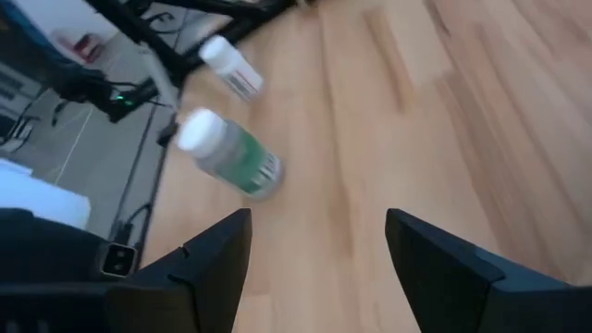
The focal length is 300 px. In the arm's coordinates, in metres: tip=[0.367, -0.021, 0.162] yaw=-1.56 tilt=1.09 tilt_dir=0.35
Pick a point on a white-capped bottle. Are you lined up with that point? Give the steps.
White-capped bottle: at (227, 151)
Where the gripper would land if lowered straight down: (426, 305)
Gap right in the image ≈ -0.138 m
Gap up in the image ≈ 0.145 m
Image right, in the arm's axes = (cos(yaw), sin(yaw)) = (cos(-1.56), sin(-1.56)) = (0.011, -1.000)
Image up, in the arm's axes = (-sin(yaw), cos(yaw)) = (1.000, 0.011)
Move = gap right × image right + gap up × image up = -0.138 × (0.011, -1.000) + 0.145 × (1.000, 0.011) = (0.143, 0.140) m
New position = tip + move = (0.367, -0.021) + (0.143, 0.140) = (0.510, 0.119) m
Length of the move = √(0.143² + 0.140²) = 0.200 m
Lined up (within 0.02 m)? 0.200 ≥ 0.02, so no
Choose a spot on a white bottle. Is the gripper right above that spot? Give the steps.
White bottle: at (220, 55)
Where the gripper would land if lowered straight down: (426, 305)
Gap right in the image ≈ -0.176 m
Gap up in the image ≈ 0.328 m
Image right, in the arm's axes = (cos(yaw), sin(yaw)) = (cos(-1.56), sin(-1.56)) = (0.011, -1.000)
Image up, in the arm's axes = (-sin(yaw), cos(yaw)) = (1.000, 0.011)
Move = gap right × image right + gap up × image up = -0.176 × (0.011, -1.000) + 0.328 × (1.000, 0.011) = (0.326, 0.180) m
New position = tip + move = (0.367, -0.021) + (0.326, 0.180) = (0.693, 0.159) m
Length of the move = √(0.326² + 0.180²) = 0.372 m
Lined up (within 0.02 m)? 0.372 ≥ 0.02, so no
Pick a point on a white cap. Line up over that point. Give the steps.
White cap: at (200, 139)
Where the gripper would land if lowered straight down: (426, 305)
Gap right in the image ≈ -0.148 m
Gap up in the image ≈ 0.145 m
Image right, in the arm's axes = (cos(yaw), sin(yaw)) = (cos(-1.56), sin(-1.56)) = (0.011, -1.000)
Image up, in the arm's axes = (-sin(yaw), cos(yaw)) = (1.000, 0.011)
Move = gap right × image right + gap up × image up = -0.148 × (0.011, -1.000) + 0.145 × (1.000, 0.011) = (0.143, 0.150) m
New position = tip + move = (0.367, -0.021) + (0.143, 0.150) = (0.510, 0.129) m
Length of the move = √(0.143² + 0.150²) = 0.207 m
Lined up already (within 0.02 m)? 0.207 ≥ 0.02, so no
